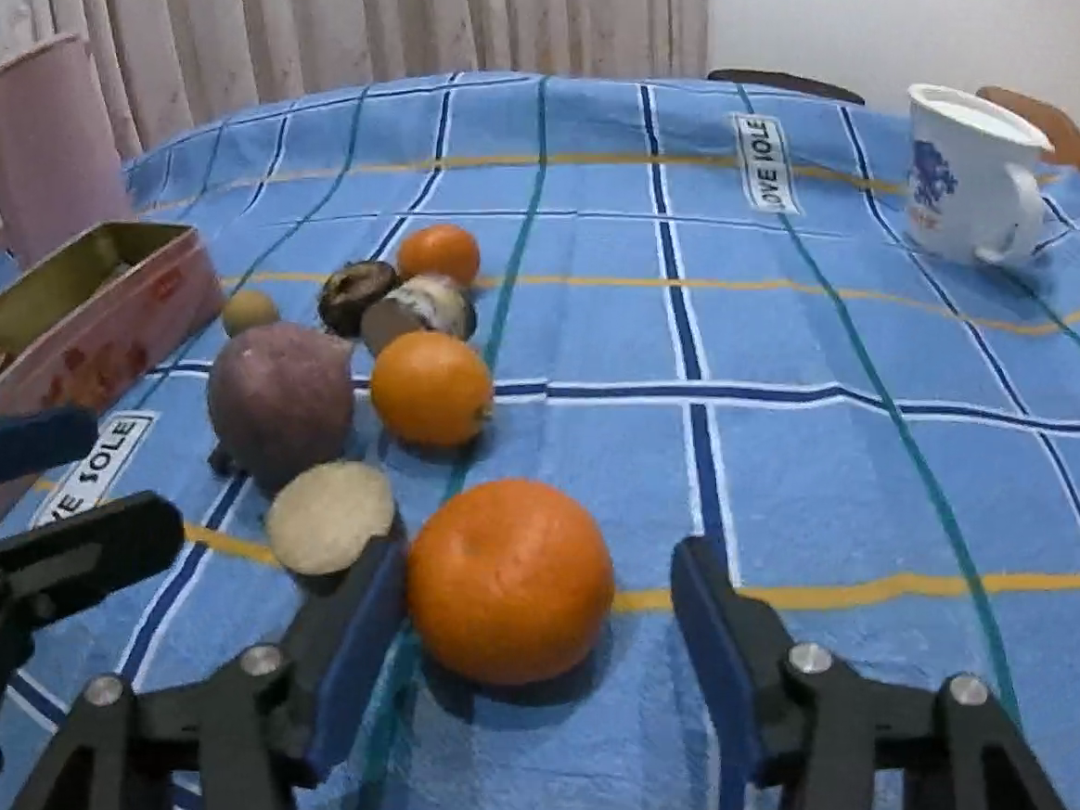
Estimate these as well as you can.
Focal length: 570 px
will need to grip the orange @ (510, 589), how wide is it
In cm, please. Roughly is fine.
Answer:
4cm.
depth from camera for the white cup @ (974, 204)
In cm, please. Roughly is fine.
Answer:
24cm.
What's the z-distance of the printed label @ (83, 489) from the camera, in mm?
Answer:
169mm.
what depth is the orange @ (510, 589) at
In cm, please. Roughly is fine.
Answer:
10cm.
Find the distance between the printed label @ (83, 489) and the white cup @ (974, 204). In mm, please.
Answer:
463mm.
